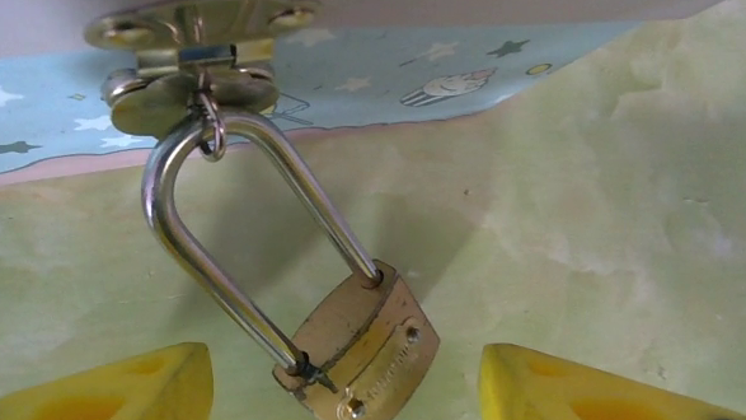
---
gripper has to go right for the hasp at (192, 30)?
no
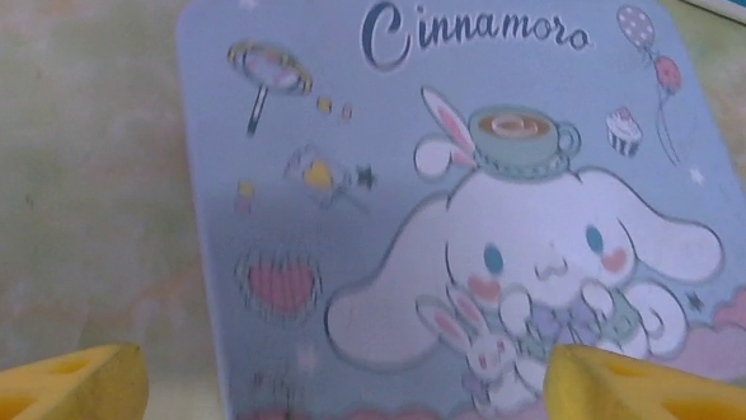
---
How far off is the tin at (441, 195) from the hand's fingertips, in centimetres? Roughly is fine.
Distance is 5cm.
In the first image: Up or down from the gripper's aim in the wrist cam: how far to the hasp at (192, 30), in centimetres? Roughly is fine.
Looks like 6cm up.
